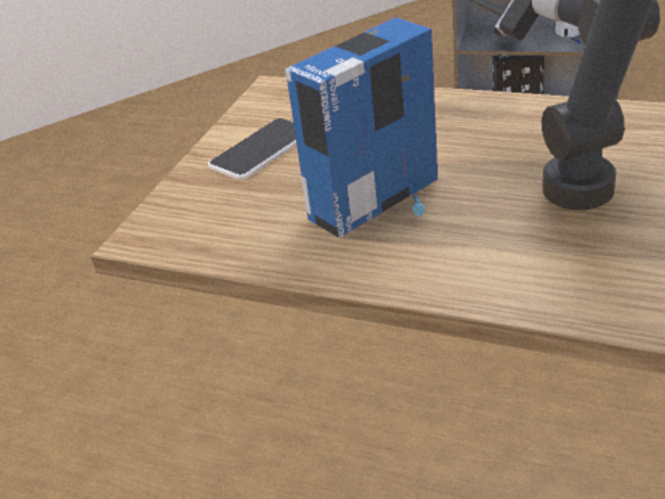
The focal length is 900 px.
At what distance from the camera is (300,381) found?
7.249ft

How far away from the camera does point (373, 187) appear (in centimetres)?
109.4

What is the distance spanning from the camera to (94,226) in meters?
2.872

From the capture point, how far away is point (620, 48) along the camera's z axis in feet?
3.046

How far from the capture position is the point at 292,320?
94.38 inches

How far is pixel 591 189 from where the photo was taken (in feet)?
3.484

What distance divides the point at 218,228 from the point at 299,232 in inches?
4.21

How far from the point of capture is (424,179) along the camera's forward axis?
1.152m

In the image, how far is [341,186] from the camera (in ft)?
3.464

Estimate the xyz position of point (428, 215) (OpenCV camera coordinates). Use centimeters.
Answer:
(11.7, -4.1, 110.9)

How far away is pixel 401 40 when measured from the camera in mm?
1031

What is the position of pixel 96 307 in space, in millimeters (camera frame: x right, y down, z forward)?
(-671, 164, 2532)

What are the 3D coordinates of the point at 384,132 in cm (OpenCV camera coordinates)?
(6.1, -13.9, 106.6)
